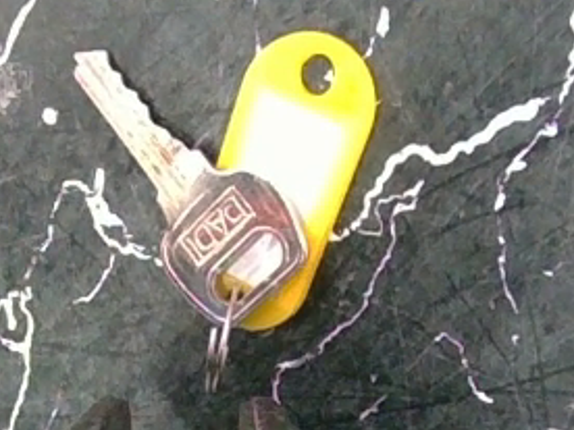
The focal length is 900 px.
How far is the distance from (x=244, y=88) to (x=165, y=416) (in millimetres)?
61

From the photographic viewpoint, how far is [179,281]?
0.152 m

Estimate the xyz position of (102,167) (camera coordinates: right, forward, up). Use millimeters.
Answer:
(-33, 158, 8)

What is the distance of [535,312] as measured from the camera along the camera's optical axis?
0.442 ft

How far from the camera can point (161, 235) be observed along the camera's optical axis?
0.156m

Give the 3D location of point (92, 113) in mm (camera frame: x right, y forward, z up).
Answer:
(-34, 157, 17)

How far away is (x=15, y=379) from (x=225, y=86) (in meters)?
0.073

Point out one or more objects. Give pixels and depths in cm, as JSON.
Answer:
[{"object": "loose silver key", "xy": [227, 229], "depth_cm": 14.6}, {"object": "yellow tag", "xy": [304, 146], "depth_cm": 14.1}]

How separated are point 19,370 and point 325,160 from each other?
0.252 ft

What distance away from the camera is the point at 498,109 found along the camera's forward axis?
0.436ft

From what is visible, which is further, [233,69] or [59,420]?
[59,420]

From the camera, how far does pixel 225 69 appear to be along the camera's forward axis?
147 mm

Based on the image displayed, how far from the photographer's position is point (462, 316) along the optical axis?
139 millimetres

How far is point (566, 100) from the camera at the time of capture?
0.424 feet

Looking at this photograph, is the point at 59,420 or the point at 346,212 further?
the point at 59,420

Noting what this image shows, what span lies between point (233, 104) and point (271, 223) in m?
0.020

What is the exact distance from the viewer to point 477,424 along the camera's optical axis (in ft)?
0.460
